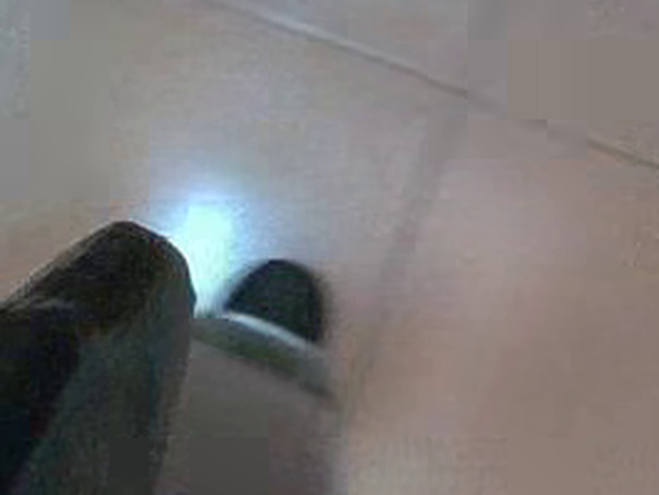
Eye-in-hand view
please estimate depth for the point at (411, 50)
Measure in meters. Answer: 0.66 meters.
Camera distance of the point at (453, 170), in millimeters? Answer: 654 millimeters.
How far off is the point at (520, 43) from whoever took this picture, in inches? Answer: 26 inches.
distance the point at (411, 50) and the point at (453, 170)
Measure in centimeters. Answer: 8 centimeters.
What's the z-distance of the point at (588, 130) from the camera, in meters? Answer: 0.65 meters.
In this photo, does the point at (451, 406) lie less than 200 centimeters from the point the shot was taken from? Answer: Yes.
